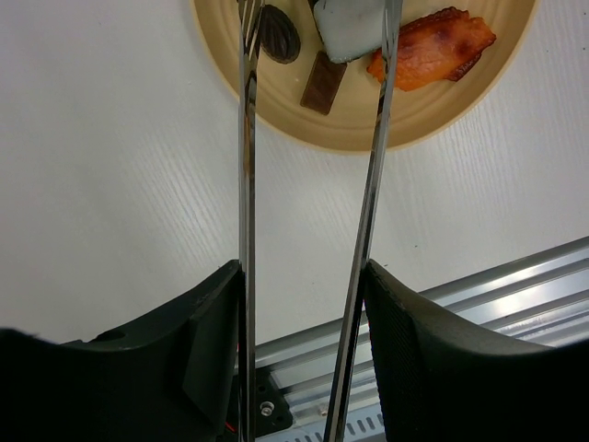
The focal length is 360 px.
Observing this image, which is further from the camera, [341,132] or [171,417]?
[341,132]

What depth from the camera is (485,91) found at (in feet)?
0.72

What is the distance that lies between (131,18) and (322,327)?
275 millimetres

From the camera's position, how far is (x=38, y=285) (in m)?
0.31

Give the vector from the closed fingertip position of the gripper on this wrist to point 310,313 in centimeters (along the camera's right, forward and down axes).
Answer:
(0.9, 16.3, 6.1)

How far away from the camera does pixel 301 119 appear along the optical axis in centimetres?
24.4

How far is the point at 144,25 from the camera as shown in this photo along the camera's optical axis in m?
0.23

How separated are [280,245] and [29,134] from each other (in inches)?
7.96

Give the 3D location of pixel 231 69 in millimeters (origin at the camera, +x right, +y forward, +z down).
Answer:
(-43, 228, -97)

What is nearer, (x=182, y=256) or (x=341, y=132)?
(x=341, y=132)

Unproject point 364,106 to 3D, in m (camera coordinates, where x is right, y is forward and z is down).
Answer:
(0.045, 0.246, -0.079)

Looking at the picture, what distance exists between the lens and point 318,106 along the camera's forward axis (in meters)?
0.24

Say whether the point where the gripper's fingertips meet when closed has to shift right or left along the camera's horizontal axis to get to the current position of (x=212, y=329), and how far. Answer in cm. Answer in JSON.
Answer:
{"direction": "left", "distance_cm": 2.5}

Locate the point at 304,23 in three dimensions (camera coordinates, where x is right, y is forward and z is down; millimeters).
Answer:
(3, 230, -127)

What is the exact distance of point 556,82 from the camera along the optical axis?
0.797ft

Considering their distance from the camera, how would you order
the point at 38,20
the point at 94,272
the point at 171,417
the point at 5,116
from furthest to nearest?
the point at 94,272 → the point at 5,116 → the point at 38,20 → the point at 171,417

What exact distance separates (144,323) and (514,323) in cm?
32.7

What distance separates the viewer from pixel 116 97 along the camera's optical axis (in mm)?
250

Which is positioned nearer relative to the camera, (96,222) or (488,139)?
(488,139)

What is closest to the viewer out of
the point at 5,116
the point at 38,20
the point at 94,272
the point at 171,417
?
the point at 171,417

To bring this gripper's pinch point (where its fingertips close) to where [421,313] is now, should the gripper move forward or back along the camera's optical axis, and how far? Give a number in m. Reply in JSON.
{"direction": "back", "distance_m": 0.061}

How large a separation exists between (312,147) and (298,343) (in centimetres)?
18.1

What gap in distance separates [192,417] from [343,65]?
21.6 cm

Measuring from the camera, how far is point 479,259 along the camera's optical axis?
0.29m

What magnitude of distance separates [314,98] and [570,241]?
23.4 centimetres

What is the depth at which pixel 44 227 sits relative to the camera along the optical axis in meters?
0.29

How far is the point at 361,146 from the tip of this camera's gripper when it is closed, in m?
0.12
